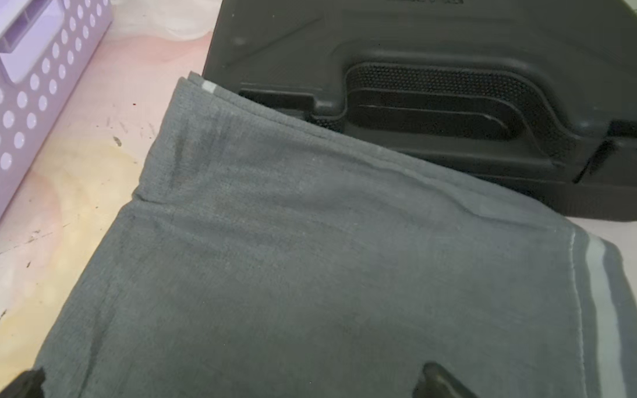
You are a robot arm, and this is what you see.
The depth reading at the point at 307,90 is 19.3 centimeters.
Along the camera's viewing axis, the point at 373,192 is 22.0 centimeters out.
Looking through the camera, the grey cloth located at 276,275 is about 19.4 centimeters away.
